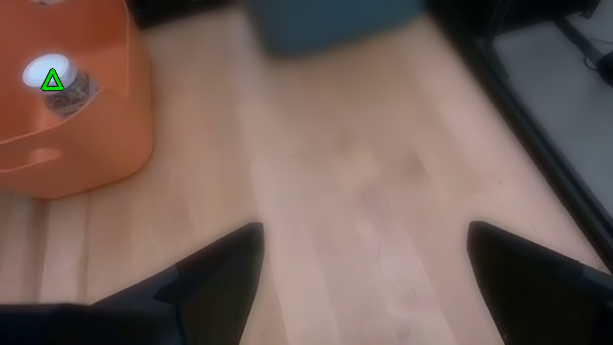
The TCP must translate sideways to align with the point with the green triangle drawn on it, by 11.2 inches left.
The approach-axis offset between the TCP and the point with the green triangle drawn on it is 9.6 inches.
